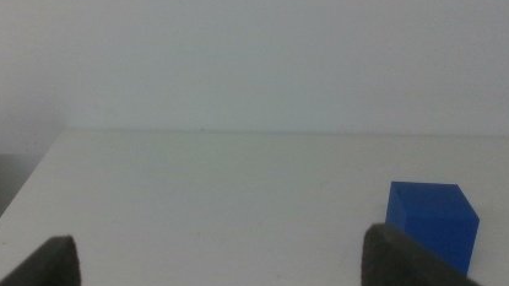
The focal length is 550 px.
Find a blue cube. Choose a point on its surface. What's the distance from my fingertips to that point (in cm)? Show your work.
Where the fingertips would meet: pixel (232, 265), depth ≈ 11.9 cm
Blue cube: pixel (434, 224), depth ≈ 38.9 cm
Ahead = object depth − fingertip depth = 38.9 − 11.9 = 27.0 cm
Right of the fingertips ≈ 15.0 cm
Down from the fingertips ≈ 3.6 cm
Total distance = √(ahead² + right² + down²) = √(27.0² + 15.0² + 3.6²) = 31.1 cm
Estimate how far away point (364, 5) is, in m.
0.60
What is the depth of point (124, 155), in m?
0.62
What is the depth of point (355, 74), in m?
0.63
